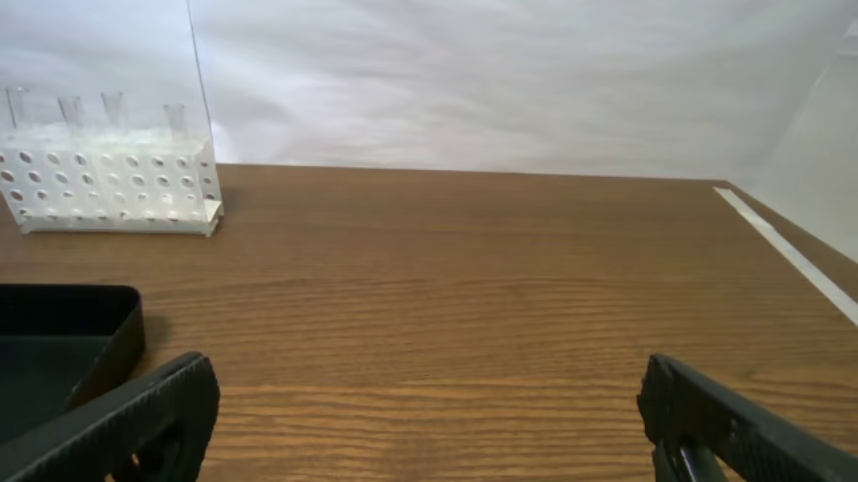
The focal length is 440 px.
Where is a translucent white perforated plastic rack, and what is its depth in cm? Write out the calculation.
Pixel: (97, 182)
Opposite edges: (110, 230), (111, 137)
Apparent size = √((111 − 110)² + (230 − 137)²) = 93 px
True size ≈ 9.2 cm
Depth = focal length × true size ÷ apparent size = 440 × 9.2 ÷ 93 = 43.5 cm
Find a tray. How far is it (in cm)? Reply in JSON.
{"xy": [73, 339], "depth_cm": 31.3}
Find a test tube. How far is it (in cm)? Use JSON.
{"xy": [174, 109], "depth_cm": 54.4}
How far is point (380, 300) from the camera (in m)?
0.382
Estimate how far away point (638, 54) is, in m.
0.575
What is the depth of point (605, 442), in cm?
28.0
